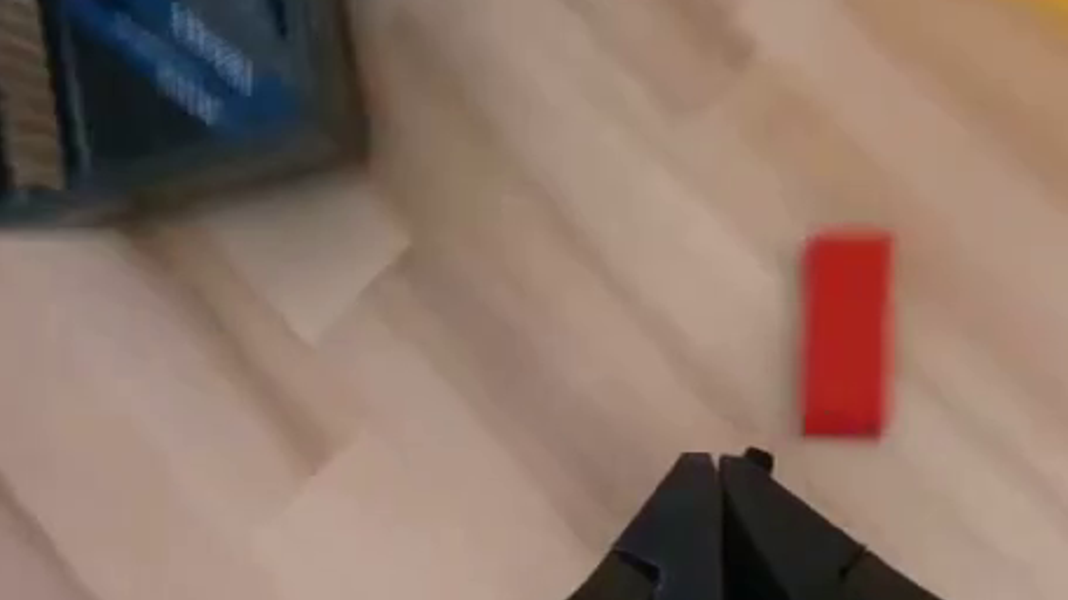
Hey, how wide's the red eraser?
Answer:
approximately 2.1 centimetres
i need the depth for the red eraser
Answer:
approximately 17.6 centimetres
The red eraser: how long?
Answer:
approximately 4.8 centimetres
